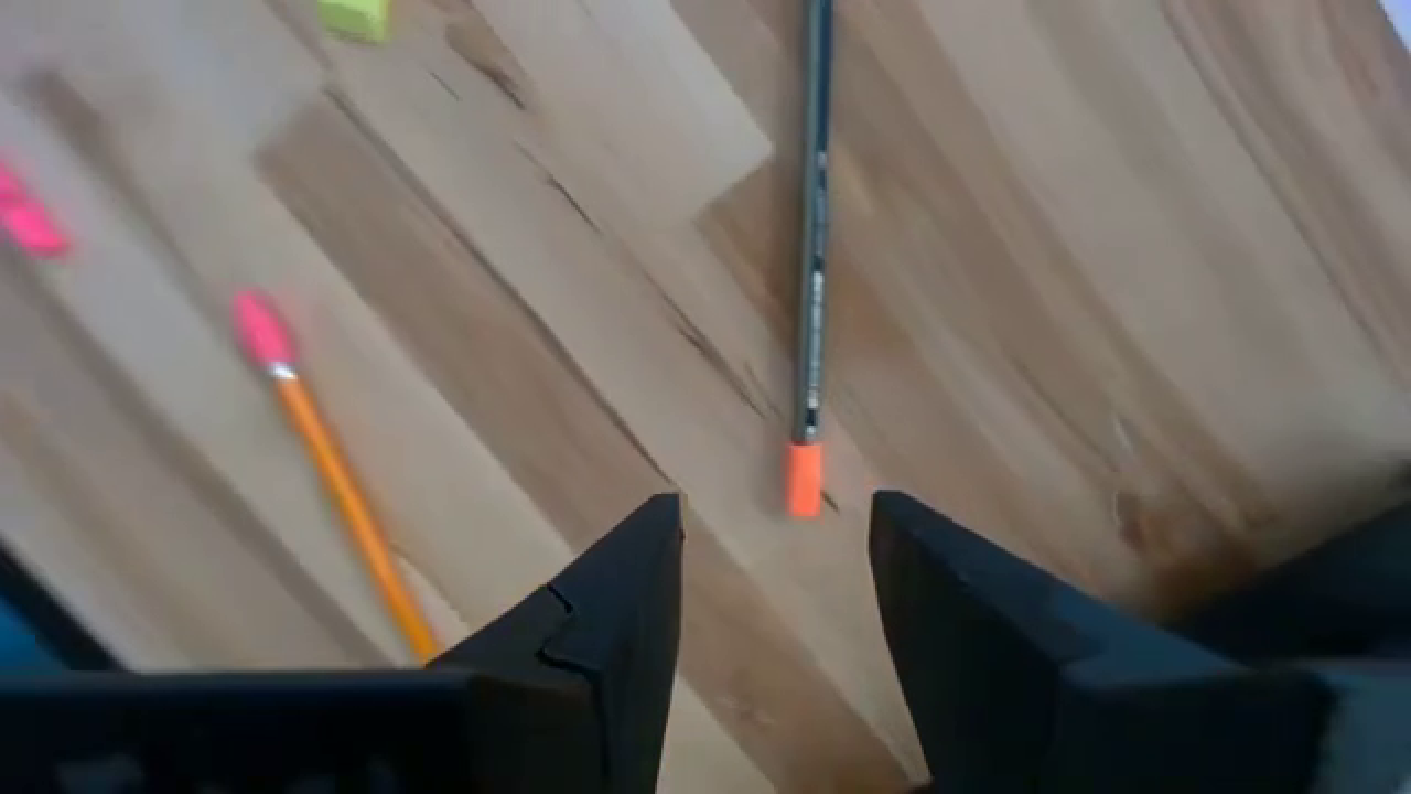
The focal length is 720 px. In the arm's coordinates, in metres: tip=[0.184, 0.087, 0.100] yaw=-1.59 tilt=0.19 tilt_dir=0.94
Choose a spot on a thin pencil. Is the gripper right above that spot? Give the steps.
Thin pencil: at (805, 444)
Going straight down, the gripper lands at: (814, 370)
Gap right in the image ≈ -0.002 m
Gap up in the image ≈ -0.023 m
Image right, in the arm's axes = (cos(yaw), sin(yaw)) = (cos(-1.59), sin(-1.59)) = (-0.019, -1.000)
Image up, in the arm's axes = (-sin(yaw), cos(yaw)) = (1.000, -0.019)
Move = gap right × image right + gap up × image up = -0.002 × (-0.019, -1.000) + (-0.023) × (1.000, -0.019) = (-0.023, 0.002) m
New position = tip + move = (0.184, 0.087) + (-0.023, 0.002) = (0.161, 0.089) m
Length of the move = √((-0.023)² + 0.002²) = 0.023 m
Lined up (within 0.02 m)? 0.023 ≥ 0.02, so no
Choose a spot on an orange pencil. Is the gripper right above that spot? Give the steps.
Orange pencil: at (256, 320)
Going straight down, the gripper lands at: (814, 370)
Gap right in the image ≈ -0.181 m
Gap up in the image ≈ 0.013 m
Image right, in the arm's axes = (cos(yaw), sin(yaw)) = (cos(-1.59), sin(-1.59)) = (-0.019, -1.000)
Image up, in the arm's axes = (-sin(yaw), cos(yaw)) = (1.000, -0.019)
Move = gap right × image right + gap up × image up = -0.181 × (-0.019, -1.000) + 0.013 × (1.000, -0.019) = (0.016, 0.181) m
New position = tip + move = (0.184, 0.087) + (0.016, 0.181) = (0.200, 0.268) m
Length of the move = √(0.016² + 0.181²) = 0.182 m
Lined up (within 0.02 m)? 0.182 ≥ 0.02, so no
